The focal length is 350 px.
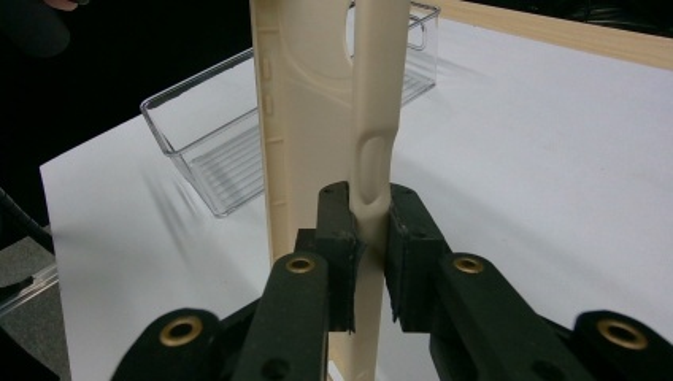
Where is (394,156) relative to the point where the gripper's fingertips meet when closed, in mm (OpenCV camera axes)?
(40, -35, 175)

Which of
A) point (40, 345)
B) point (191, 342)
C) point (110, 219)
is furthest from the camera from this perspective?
point (40, 345)

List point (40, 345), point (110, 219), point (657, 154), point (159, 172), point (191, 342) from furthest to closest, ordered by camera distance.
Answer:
1. point (40, 345)
2. point (159, 172)
3. point (110, 219)
4. point (657, 154)
5. point (191, 342)

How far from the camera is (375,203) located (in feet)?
0.283

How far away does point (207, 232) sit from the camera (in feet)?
0.894

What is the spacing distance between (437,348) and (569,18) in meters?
1.926

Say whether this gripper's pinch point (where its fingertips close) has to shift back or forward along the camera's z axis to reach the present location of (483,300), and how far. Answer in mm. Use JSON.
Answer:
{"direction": "back", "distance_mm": 53}

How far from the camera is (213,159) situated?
0.332 meters

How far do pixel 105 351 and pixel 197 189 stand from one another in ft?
0.394

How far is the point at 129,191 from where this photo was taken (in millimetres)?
328

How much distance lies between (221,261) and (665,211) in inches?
11.35

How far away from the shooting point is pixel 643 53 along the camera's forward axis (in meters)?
0.342

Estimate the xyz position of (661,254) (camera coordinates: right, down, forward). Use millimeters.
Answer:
(181, 36, 191)

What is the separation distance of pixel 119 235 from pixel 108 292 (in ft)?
0.182

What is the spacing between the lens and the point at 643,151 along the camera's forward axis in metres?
0.241

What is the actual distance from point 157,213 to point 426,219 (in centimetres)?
28.0

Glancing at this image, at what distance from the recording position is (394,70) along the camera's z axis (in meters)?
0.070

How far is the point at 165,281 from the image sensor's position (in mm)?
248

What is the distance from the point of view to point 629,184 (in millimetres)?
225

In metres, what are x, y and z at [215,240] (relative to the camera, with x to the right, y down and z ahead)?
(-0.093, 0.039, 0.266)

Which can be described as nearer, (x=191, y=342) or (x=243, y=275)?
(x=191, y=342)

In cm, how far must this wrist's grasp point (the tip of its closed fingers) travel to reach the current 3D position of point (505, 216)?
15.5

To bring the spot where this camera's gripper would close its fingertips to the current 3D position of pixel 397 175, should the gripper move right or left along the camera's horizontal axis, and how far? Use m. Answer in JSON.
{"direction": "right", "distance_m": 0.040}

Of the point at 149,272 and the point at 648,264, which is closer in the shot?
the point at 648,264

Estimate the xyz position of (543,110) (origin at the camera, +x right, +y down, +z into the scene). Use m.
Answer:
(0.176, -0.067, 0.290)

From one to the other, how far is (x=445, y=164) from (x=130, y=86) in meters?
0.663

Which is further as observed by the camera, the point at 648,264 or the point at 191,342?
the point at 648,264
